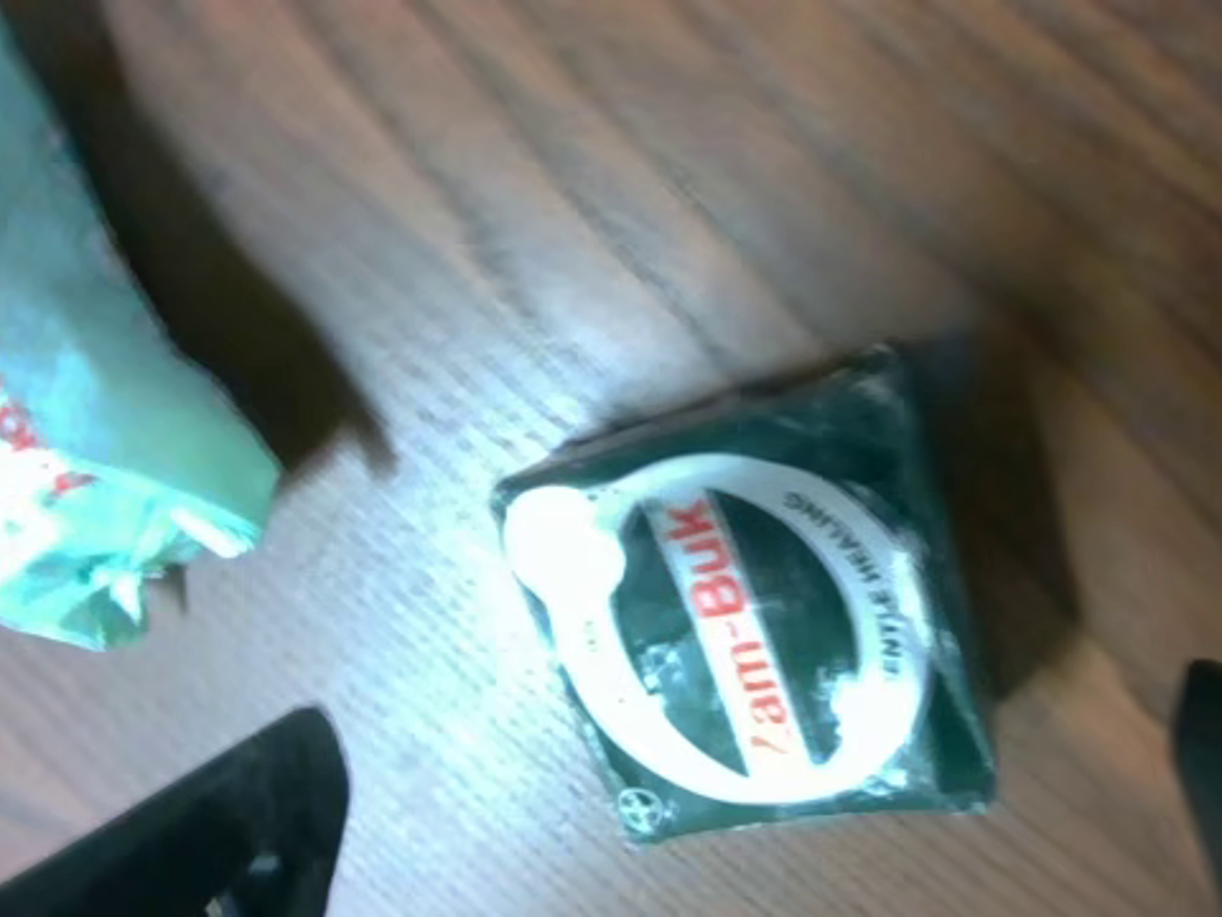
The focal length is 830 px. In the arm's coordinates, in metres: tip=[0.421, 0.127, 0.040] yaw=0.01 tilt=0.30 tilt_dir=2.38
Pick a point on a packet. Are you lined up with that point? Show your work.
Packet: at (726, 546)
Going straight down, the gripper lands at: (769, 664)
Gap right in the image ≈ -0.007 m
Gap up in the image ≈ 0.017 m
Image right, in the arm's axes = (cos(yaw), sin(yaw)) = (cos(0.01), sin(0.01)) = (1.000, 0.010)
Image up, in the arm's axes = (-sin(yaw), cos(yaw)) = (-0.010, 1.000)
Move = gap right × image right + gap up × image up = -0.007 × (1.000, 0.010) + 0.017 × (-0.010, 1.000) = (-0.007, 0.017) m
Goal = tip + move = (0.421, 0.127) + (-0.007, 0.017) = (0.414, 0.144) m
Length of the move = √((-0.007)² + 0.017²) = 0.018 m
Lined up (within 0.02 m)? 0.018 < 0.02, so yes
